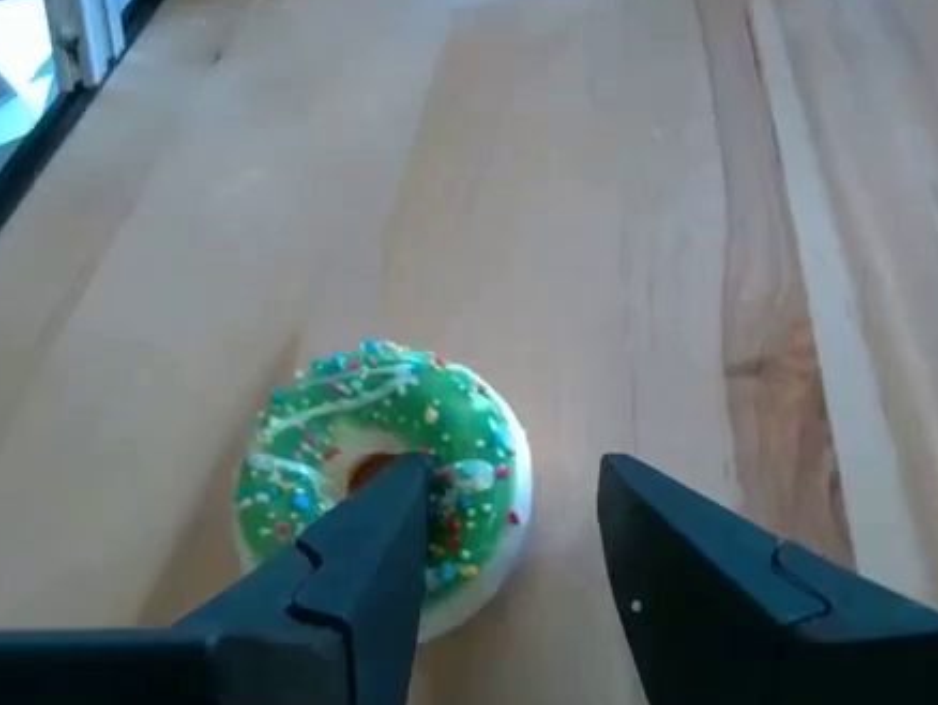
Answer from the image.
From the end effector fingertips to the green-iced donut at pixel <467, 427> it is 1.2 centimeters.
